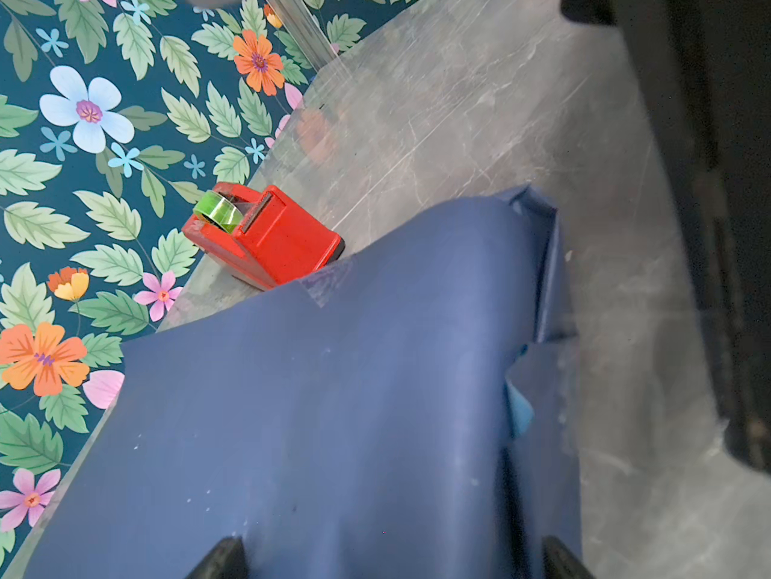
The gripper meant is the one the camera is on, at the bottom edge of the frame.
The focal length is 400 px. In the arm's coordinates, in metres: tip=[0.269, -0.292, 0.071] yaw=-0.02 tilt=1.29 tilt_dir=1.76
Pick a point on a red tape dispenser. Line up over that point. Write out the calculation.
Red tape dispenser: at (253, 230)
Going straight down, the gripper lands at: (388, 564)
Gap right in the picture ≈ -0.102 m
Gap up in the picture ≈ 0.205 m
Picture right, in the arm's axes = (cos(yaw), sin(yaw)) = (cos(-0.02), sin(-0.02)) = (1.000, -0.020)
Picture up, in the arm's axes = (-sin(yaw), cos(yaw)) = (0.020, 1.000)
Move = gap right × picture right + gap up × picture up = -0.102 × (1.000, -0.020) + 0.205 × (0.020, 1.000) = (-0.098, 0.207) m
Goal = tip + move = (0.269, -0.292) + (-0.098, 0.207) = (0.171, -0.085) m
Distance to move = √((-0.098)² + 0.207²) = 0.229 m
Lined up before moving (within 0.02 m)? 0.229 ≥ 0.02, so no
